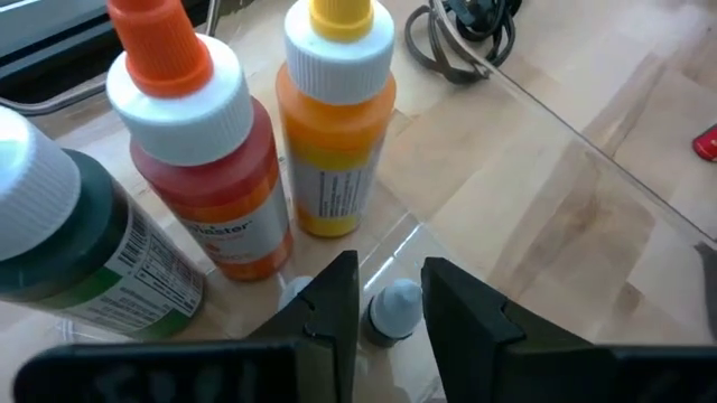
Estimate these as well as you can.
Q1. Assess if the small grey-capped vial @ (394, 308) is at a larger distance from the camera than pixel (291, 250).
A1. No.

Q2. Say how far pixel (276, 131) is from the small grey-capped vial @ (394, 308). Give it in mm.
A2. It comes to 116 mm.

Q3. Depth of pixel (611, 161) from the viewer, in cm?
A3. Its depth is about 20.6 cm.

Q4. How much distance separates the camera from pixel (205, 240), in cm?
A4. Close to 11.2 cm.

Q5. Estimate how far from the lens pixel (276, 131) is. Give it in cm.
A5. 19.1 cm from the camera.

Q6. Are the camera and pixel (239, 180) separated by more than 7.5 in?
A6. No.

